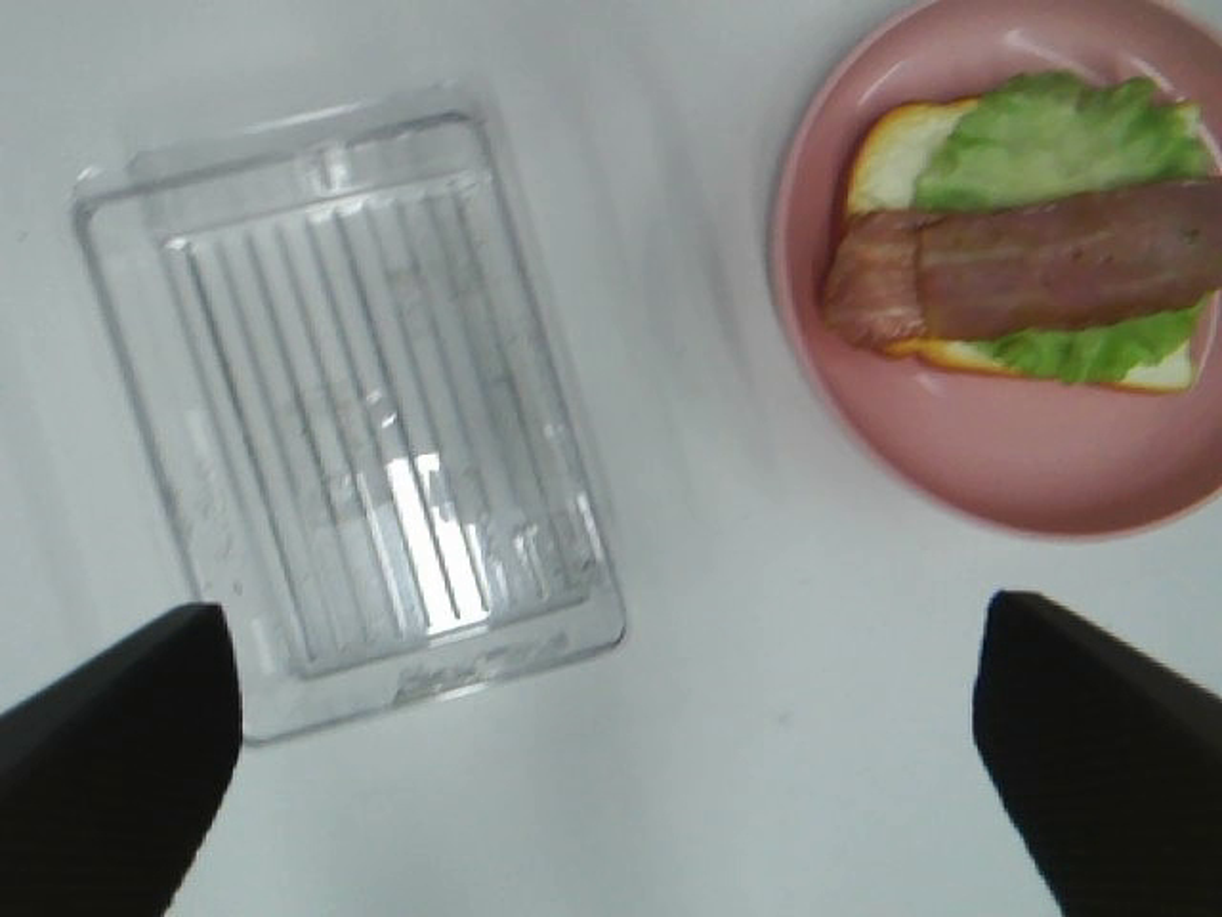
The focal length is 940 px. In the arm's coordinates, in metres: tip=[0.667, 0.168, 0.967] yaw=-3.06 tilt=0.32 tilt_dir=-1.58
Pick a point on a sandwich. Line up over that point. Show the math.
Sandwich: pixel (1033, 220)
Where the gripper would land: (574, 472)
Gap right in the picture ≈ 0.160 m
Gap up in the picture ≈ 0.093 m
Picture right, in the arm's axes = (cos(yaw), sin(yaw)) = (cos(-3.06), sin(-3.06)) = (-0.997, -0.082)
Picture up, in the arm's axes = (-sin(yaw), cos(yaw)) = (0.082, -0.997)
Move = gap right × picture right + gap up × picture up = 0.160 × (-0.997, -0.082) + 0.093 × (0.082, -0.997) = (-0.152, -0.106) m
Goal = tip + move = (0.667, 0.168) + (-0.152, -0.106) = (0.515, 0.062) m
Distance to move = √((-0.152)² + (-0.106)²) = 0.185 m
Already lined up (within 0.02 m)? 0.185 ≥ 0.02, so no
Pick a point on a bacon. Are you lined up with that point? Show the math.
Bacon: pixel (1075, 262)
Where the gripper would land: (574, 472)
Gap right in the picture ≈ 0.176 m
Gap up in the picture ≈ 0.079 m
Picture right, in the arm's axes = (cos(yaw), sin(yaw)) = (cos(-3.06), sin(-3.06)) = (-0.997, -0.082)
Picture up, in the arm's axes = (-sin(yaw), cos(yaw)) = (0.082, -0.997)
Move = gap right × picture right + gap up × picture up = 0.176 × (-0.997, -0.082) + 0.079 × (0.082, -0.997) = (-0.169, -0.093) m
Goal = tip + move = (0.667, 0.168) + (-0.169, -0.093) = (0.498, 0.075) m
Distance to move = √((-0.169)² + (-0.093)²) = 0.193 m
Lined up (within 0.02 m)? 0.193 ≥ 0.02, so no
